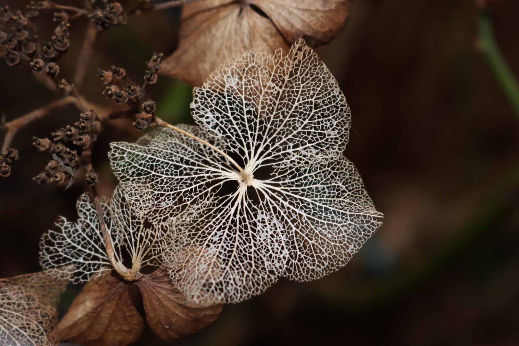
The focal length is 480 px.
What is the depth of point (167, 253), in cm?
7.0
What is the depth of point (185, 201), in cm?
7.3
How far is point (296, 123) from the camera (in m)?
0.072
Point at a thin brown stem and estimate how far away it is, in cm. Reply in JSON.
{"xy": [205, 143], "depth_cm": 6.8}
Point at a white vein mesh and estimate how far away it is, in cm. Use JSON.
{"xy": [267, 208], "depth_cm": 7.2}
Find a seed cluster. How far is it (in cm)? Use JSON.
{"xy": [133, 91], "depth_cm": 6.7}
